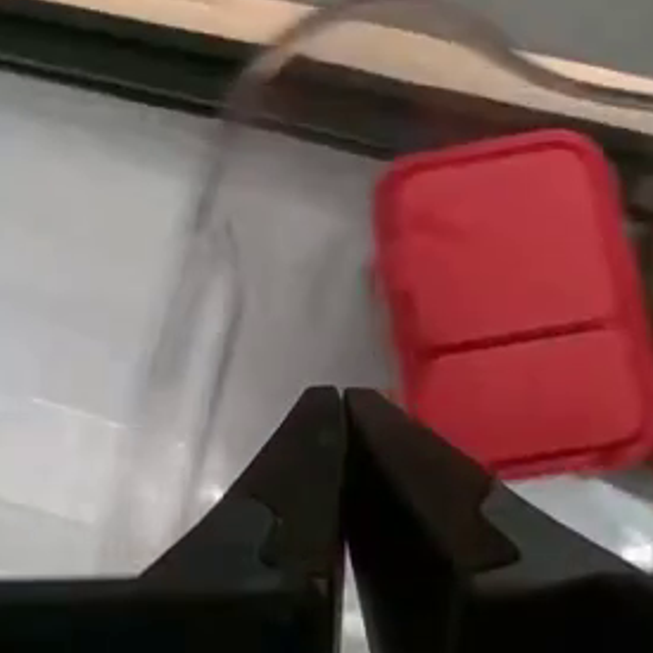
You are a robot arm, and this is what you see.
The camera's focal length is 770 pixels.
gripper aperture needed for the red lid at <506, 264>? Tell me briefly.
My estimate is 1.8 inches.

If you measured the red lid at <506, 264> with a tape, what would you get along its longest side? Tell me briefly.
Best guess, 2.5 inches.

